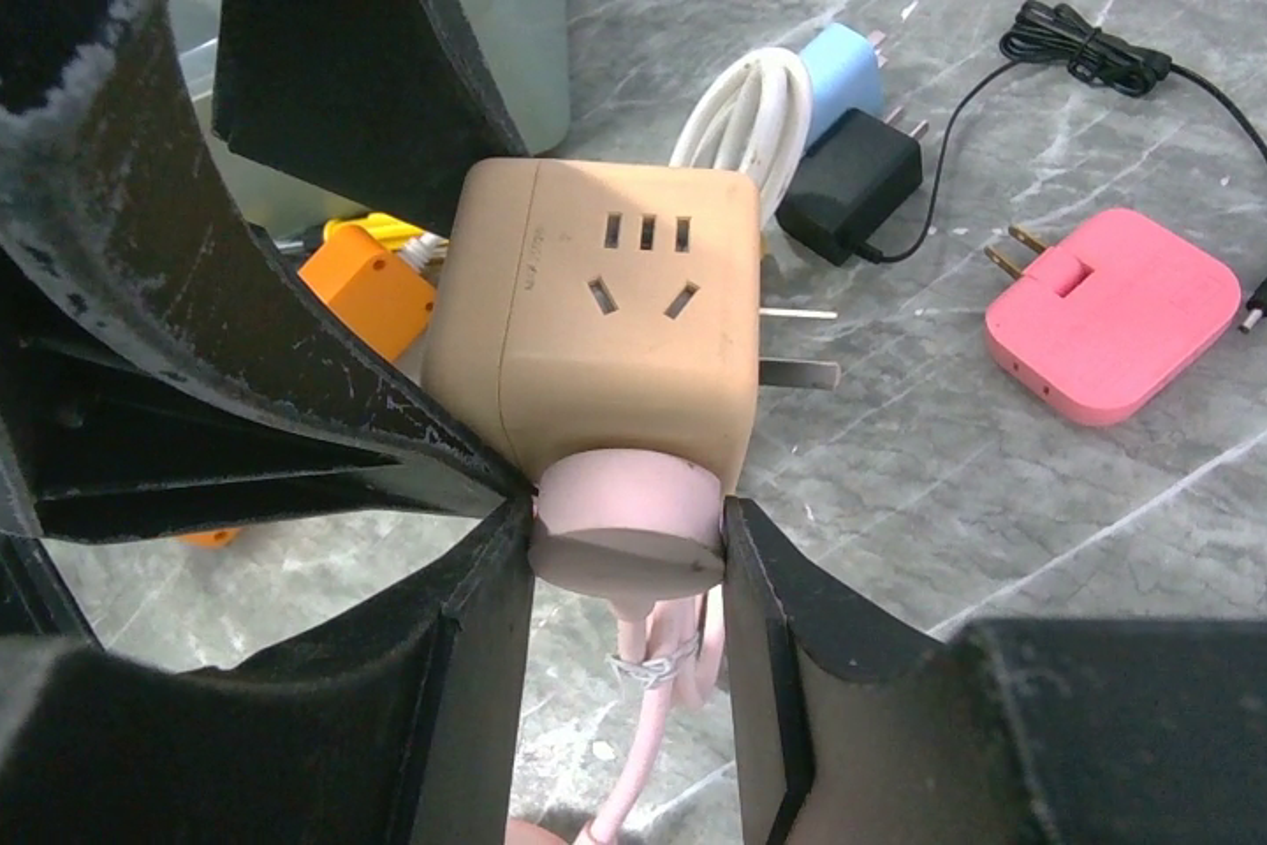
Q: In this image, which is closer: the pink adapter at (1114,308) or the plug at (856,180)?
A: That would be the pink adapter.
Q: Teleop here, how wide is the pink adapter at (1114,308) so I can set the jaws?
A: My estimate is 2.7 in.
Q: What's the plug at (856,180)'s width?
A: Best guess: 2.1 in.
